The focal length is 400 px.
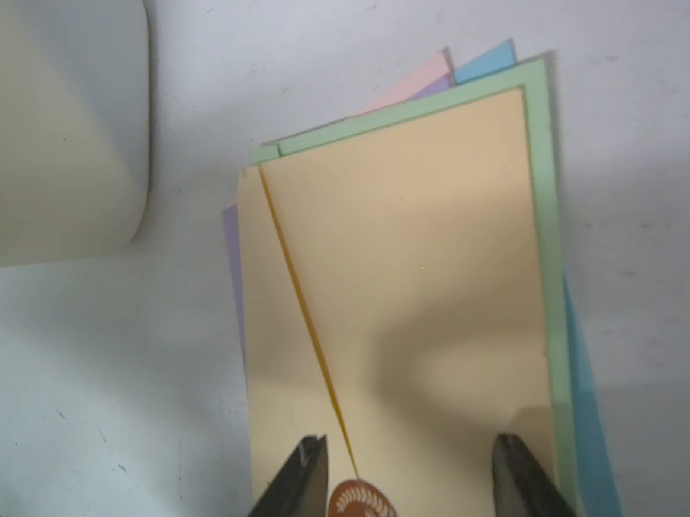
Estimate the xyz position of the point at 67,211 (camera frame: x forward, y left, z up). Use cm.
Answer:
(19.2, 11.8, 2.0)

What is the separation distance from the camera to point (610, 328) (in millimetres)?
80

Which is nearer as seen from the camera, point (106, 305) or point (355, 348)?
point (355, 348)

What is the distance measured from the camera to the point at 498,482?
9.2 centimetres

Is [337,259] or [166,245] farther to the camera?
[166,245]

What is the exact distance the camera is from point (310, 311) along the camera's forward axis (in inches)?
5.55

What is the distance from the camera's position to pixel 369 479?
12.7 cm

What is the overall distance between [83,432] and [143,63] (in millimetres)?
227

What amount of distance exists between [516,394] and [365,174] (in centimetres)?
7.0

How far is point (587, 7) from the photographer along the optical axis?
0.078 metres

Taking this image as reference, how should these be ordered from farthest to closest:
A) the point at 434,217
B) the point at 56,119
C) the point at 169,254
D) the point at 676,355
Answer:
the point at 169,254
the point at 56,119
the point at 434,217
the point at 676,355

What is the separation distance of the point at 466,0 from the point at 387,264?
0.230 ft

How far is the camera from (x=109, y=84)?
0.637 feet

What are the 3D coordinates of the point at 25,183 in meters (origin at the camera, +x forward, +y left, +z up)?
(0.177, 0.125, 0.029)

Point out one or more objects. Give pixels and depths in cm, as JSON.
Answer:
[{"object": "tan envelope", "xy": [416, 248], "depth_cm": 11.1}]

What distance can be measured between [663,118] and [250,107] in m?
0.138

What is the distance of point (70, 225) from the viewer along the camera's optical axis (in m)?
0.198

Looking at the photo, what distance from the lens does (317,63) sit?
0.439 feet
